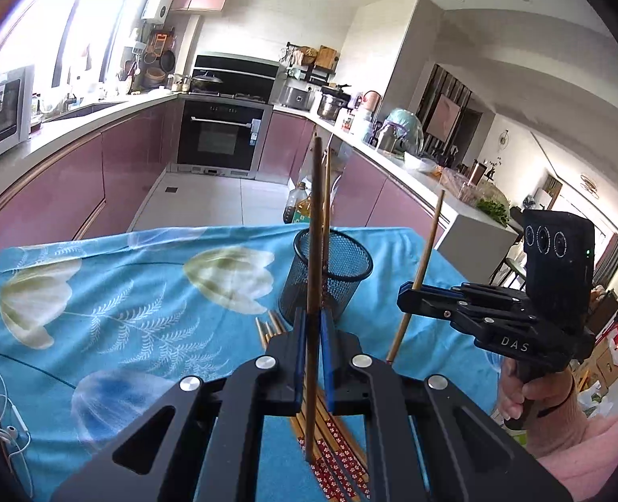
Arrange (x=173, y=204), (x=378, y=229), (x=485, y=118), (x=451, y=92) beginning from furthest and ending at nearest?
(x=485, y=118) → (x=451, y=92) → (x=173, y=204) → (x=378, y=229)

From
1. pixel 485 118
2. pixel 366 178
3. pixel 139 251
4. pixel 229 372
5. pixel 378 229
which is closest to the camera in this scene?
pixel 229 372

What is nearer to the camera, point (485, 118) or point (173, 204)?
point (173, 204)

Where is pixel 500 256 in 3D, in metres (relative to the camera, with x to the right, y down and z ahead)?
(0.902, 0.026, 0.903)

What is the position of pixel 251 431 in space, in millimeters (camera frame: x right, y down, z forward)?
(-15, 48, 51)

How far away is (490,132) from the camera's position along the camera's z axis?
3.421m

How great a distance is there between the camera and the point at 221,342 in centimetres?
23.4

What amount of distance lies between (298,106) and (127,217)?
72.94 inches

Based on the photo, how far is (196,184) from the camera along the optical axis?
199.3cm

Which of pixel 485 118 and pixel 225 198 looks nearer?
pixel 225 198

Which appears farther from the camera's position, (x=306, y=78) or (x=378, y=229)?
(x=306, y=78)

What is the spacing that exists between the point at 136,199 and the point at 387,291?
1.593 meters

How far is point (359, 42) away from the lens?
174.3 centimetres

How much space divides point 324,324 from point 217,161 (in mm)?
2393

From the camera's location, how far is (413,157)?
1014 mm

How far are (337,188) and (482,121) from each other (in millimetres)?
4057

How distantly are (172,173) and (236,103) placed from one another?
2.935 ft

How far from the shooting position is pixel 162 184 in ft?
6.022

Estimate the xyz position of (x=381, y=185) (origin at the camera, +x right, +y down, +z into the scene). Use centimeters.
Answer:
(32.9, -29.9, 105.7)

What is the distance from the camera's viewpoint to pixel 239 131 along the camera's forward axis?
200.6cm

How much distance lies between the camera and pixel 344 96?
174.2 cm

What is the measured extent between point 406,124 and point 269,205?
4.145 ft

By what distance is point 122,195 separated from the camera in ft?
3.336
